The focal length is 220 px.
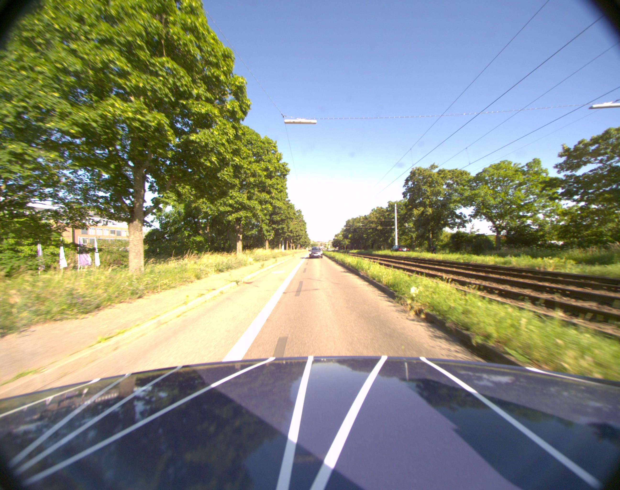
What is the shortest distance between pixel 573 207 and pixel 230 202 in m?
36.2

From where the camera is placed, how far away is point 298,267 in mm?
17223

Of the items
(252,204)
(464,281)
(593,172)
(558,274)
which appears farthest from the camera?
(593,172)

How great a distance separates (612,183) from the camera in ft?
49.6

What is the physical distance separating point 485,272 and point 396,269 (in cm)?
424

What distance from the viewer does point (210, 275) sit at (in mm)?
11533

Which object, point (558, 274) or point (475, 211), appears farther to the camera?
point (475, 211)

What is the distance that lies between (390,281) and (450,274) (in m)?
4.01

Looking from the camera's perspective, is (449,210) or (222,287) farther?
(449,210)

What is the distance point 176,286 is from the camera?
26.4 ft

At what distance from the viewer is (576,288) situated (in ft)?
20.8

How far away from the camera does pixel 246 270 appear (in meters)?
14.5

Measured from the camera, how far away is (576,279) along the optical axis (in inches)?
297

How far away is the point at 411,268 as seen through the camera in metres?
13.3

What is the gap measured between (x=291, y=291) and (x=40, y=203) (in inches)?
446

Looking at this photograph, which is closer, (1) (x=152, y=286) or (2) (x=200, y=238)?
(1) (x=152, y=286)

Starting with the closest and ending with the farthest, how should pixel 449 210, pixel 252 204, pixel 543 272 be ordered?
1. pixel 543 272
2. pixel 252 204
3. pixel 449 210

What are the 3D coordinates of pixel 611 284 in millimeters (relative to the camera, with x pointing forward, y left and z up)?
(6678, -9197, -1135)

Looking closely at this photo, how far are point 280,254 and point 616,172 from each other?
3382 centimetres

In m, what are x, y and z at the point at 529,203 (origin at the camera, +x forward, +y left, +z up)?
(25.13, -25.19, 5.09)

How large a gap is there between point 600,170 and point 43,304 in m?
32.7

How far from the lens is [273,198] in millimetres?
18819

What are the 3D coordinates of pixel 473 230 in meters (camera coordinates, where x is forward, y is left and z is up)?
(37.46, -27.87, 2.96)
